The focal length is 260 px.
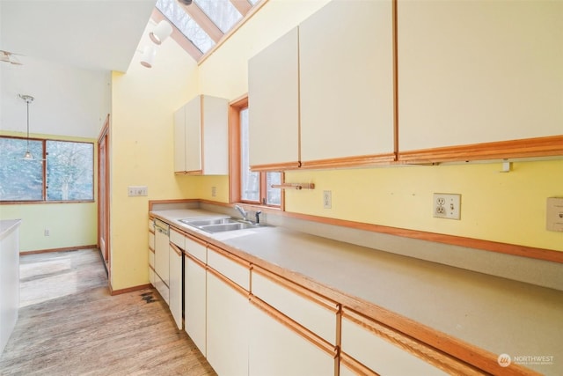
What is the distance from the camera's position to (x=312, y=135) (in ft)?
4.35

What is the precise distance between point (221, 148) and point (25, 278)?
10.7 ft

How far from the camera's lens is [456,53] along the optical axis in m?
0.82

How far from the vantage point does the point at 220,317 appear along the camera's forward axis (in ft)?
5.12

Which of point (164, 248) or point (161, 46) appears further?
point (161, 46)

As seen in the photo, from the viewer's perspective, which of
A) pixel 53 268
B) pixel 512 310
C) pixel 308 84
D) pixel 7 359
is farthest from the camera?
pixel 53 268

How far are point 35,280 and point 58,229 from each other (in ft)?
5.40

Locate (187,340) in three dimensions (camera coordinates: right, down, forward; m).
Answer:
(-0.76, 1.23, 2.11)

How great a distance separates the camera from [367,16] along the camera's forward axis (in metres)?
1.06

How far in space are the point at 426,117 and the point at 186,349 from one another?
221 centimetres

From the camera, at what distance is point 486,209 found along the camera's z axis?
101cm

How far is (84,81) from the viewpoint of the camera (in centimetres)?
346

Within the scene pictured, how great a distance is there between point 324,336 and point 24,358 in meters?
2.37

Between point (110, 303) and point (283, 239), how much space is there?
2289mm

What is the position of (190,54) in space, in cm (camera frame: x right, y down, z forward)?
(-117, -171, 333)

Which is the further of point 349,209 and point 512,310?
point 349,209

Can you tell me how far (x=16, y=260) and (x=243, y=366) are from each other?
2491 millimetres

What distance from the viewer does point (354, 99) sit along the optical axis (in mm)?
1119

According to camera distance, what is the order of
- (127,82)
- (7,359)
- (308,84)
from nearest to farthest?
(308,84), (7,359), (127,82)

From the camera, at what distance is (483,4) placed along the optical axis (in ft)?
2.51

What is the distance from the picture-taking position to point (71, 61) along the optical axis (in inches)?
103

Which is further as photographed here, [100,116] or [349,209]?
[100,116]

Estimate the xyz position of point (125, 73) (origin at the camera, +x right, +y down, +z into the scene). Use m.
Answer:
(-1.76, -1.29, 2.94)
